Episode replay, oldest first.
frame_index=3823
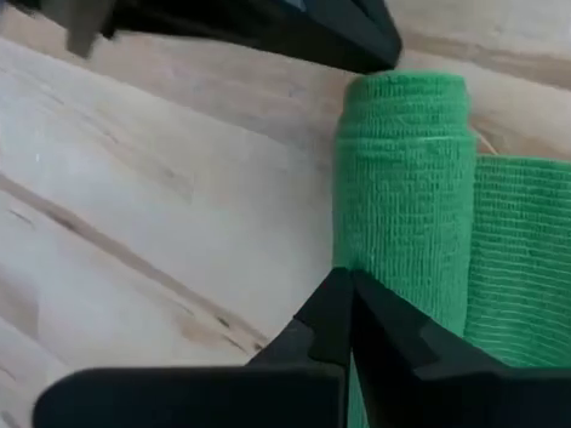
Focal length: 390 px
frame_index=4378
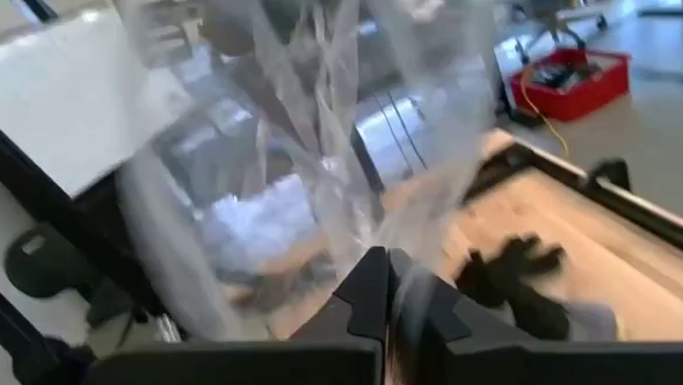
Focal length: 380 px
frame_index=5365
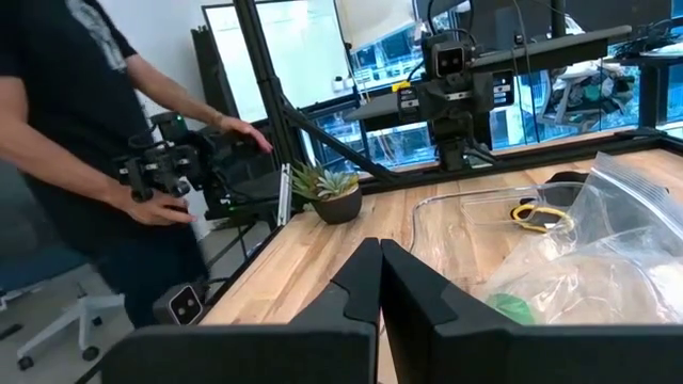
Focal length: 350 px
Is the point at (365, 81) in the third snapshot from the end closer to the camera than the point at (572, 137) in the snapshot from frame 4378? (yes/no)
yes
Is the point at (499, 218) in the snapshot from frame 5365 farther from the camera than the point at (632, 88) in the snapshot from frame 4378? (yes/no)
no
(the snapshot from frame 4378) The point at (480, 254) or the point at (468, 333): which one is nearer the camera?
point at (468, 333)
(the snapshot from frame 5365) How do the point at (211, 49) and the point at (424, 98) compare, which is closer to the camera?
point at (424, 98)
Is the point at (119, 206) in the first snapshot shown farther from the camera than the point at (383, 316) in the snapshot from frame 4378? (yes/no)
yes
